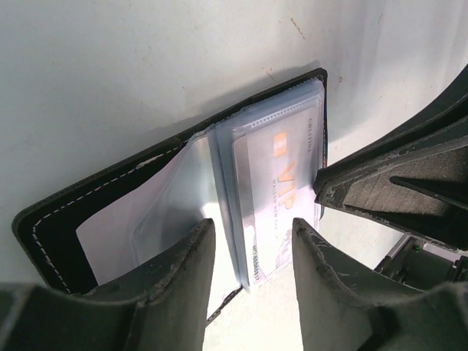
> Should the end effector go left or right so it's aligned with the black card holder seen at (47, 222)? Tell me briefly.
Should be left.
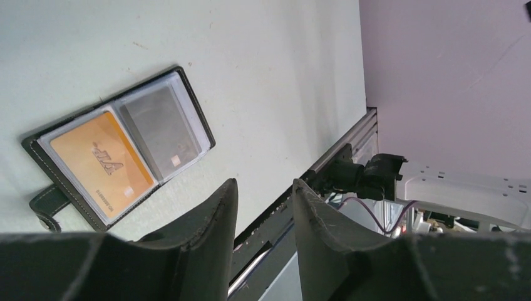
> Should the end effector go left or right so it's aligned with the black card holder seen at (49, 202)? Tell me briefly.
Should be left.
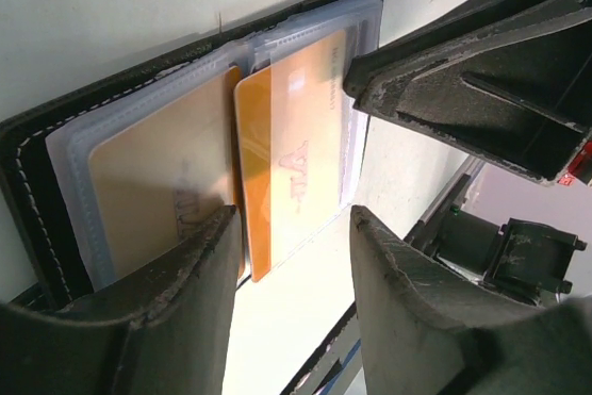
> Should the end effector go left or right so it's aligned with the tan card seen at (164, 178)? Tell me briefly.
Should be left.
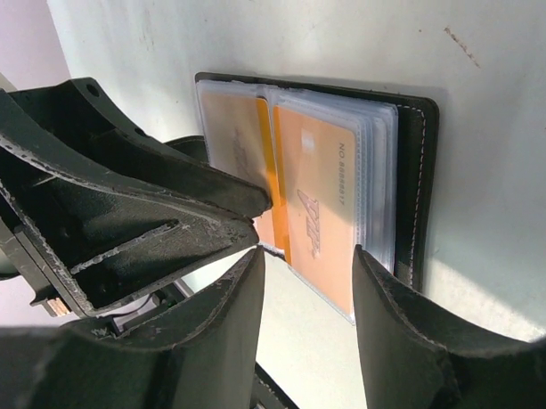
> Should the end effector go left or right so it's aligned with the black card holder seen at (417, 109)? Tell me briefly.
Should be right.
